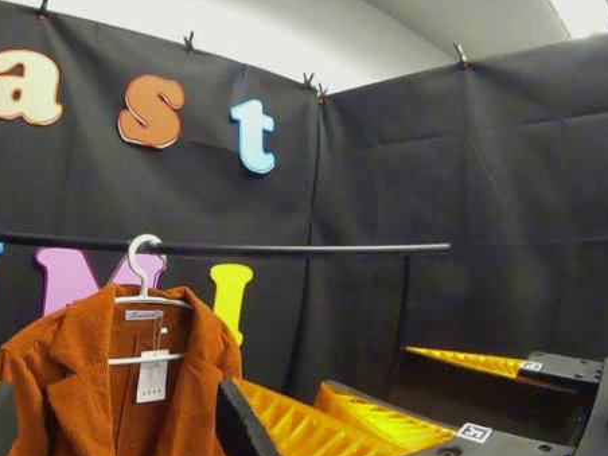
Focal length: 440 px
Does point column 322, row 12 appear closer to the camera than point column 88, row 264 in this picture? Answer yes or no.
No.
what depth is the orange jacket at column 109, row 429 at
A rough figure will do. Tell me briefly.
About 43 centimetres from the camera.
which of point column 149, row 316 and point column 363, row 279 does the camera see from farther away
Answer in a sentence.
I'd go with point column 363, row 279.
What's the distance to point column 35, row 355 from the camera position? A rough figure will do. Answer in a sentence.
The camera is 40 centimetres from point column 35, row 355.
